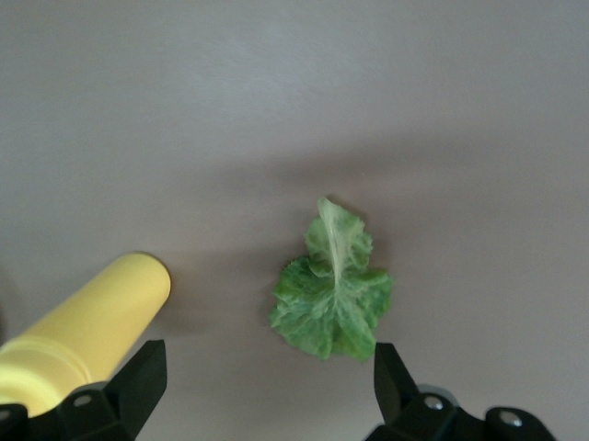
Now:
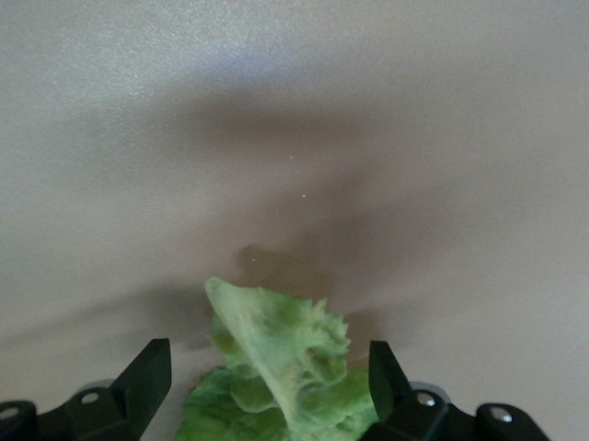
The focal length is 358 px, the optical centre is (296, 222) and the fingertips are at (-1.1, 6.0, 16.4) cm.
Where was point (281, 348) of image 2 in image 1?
[342, 237]
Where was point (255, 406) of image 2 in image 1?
[320, 273]
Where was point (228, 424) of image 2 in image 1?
[301, 286]
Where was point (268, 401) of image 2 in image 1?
[327, 271]
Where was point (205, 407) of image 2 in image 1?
[291, 276]
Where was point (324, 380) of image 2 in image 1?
[357, 264]
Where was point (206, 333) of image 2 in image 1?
[302, 234]
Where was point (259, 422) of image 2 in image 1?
[318, 287]
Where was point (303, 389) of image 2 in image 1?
[345, 269]
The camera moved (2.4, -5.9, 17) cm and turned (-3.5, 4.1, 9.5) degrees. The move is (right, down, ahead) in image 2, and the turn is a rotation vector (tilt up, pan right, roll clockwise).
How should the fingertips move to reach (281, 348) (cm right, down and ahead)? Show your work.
In image 1: (342, 237)
Lens distortion: small
Without the rotation = (342, 237) rotated by (3.5, -4.1, -9.5) degrees = (316, 210)
Disparity in y = 210 - 348 = -138 px
Pixels from centre = 210 - 222 = -12 px
Depth = (focal length * move down - pixels from centre * move ahead) / disparity = (358 * (-5.9) - (-12) * 17) / (-138) = (-2112.2 - (-204)) / (-138) = -1908.2 / (-138) = 13.8 cm
Right of the camera = (x - centre x) * depth / focal length = (281 - 296) * 13.8 / 358 = -0.6 cm
Down from the camera = (y - centre y) * depth / focal length = (348 - 222) * 13.8 / 358 = 4.9 cm
Offset = (right, down, depth) - fingertips = (-0.6, 4.9, 13.8) - (-1.1, 6.0, 16.4) = (0.5, -1.1, -2.6) cm
Would closing now pinch that exact spot? maybe
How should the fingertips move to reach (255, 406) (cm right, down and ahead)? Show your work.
In image 1: (320, 273)
Lens distortion: small
Without the rotation = (320, 273) rotated by (3.5, -4.1, -9.5) degrees = (301, 248)
Disparity in y = 248 - 406 = -158 px
Pixels from centre = 248 - 222 = 26 px
Depth = (focal length * move down - pixels from centre * move ahead) / disparity = (358 * (-5.9) - 26 * 17) / (-158) = (-2112.2 - 442) / (-158) = -2554.2 / (-158) = 16.2 cm
Right of the camera = (x - centre x) * depth / focal length = (255 - 296) * 16.2 / 358 = -1.9 cm
Down from the camera = (y - centre y) * depth / focal length = (406 - 222) * 16.2 / 358 = 8.3 cm
Offset = (right, down, depth) - fingertips = (-1.9, 8.3, 16.2) - (-1.1, 6.0, 16.4) = (-0.8, 2.3, -0.2) cm
Would closing now pinch that exact spot? no
